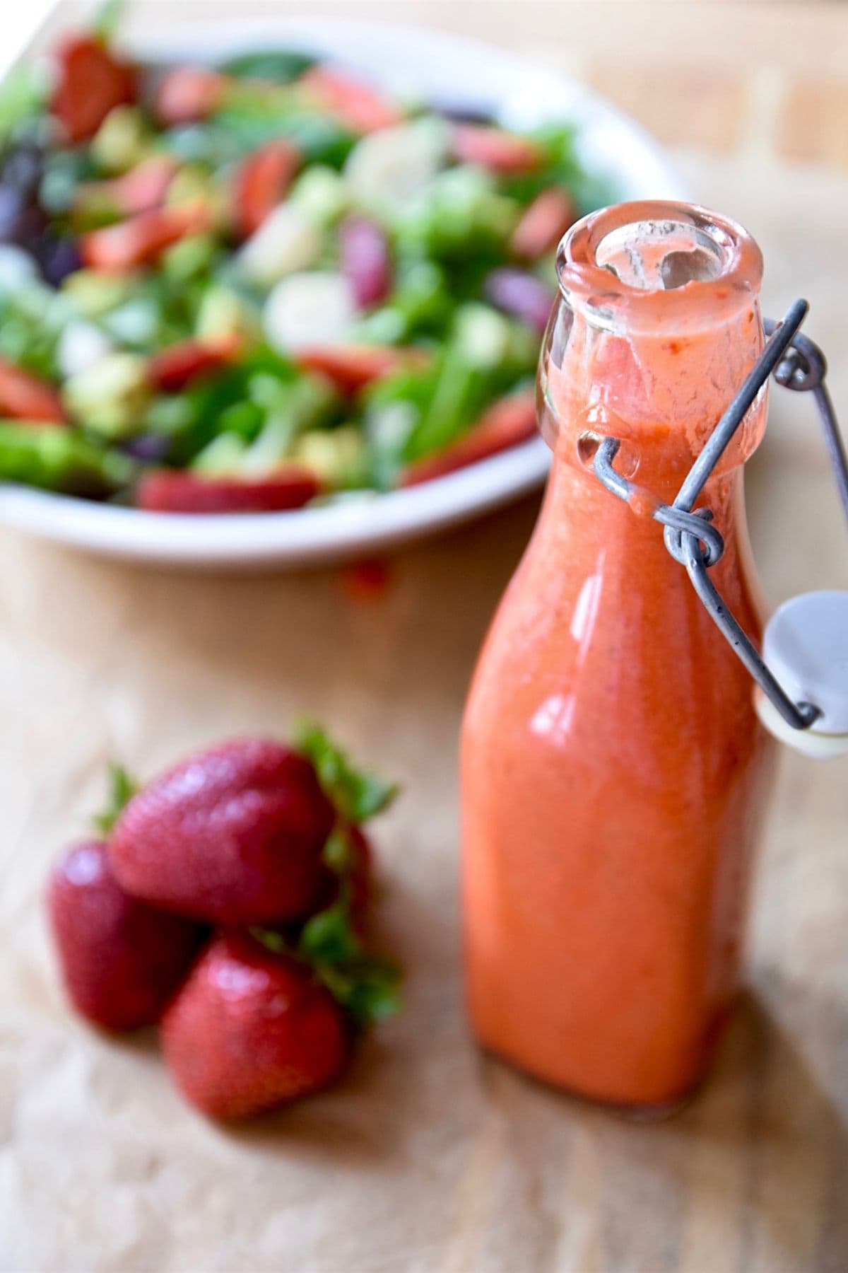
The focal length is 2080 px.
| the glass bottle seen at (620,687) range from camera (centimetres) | 35.2 |
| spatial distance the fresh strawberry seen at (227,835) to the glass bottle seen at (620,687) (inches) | 3.5 |
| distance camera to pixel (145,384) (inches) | 21.4 |
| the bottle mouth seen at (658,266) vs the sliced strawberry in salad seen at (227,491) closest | bottle mouth |
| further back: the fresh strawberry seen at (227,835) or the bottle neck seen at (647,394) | fresh strawberry |
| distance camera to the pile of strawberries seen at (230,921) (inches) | 16.0 |
